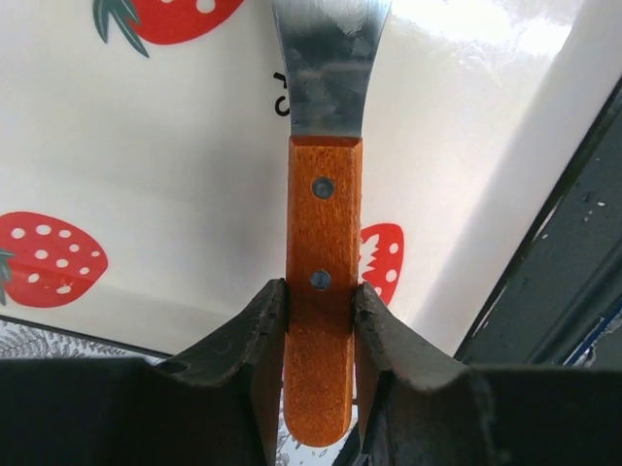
Q: Hey, which is nearer the camera, the scraper near (324,204) or the point at (258,103)?
A: Closer: the scraper near (324,204)
Q: Camera distance of the point at (467,285)? I need it in inches. No need to be exact.
A: Around 7 inches.
Q: is the point at (101,351) closer than 3 inches to the camera
Yes or no?
A: no
Q: Range to the point at (17,337)? I need it in inches. No need to be exact.
A: Roughly 9 inches.
Q: Please tell me the depth of the point at (554,160) as seen from the camera. I need it in inches. No need to be exact.
A: Roughly 6 inches.
Q: Roughly how much farther back than the point at (326,278) is the point at (202,276)? I need it in inches. No need to be exact.
A: Around 2 inches, I think.
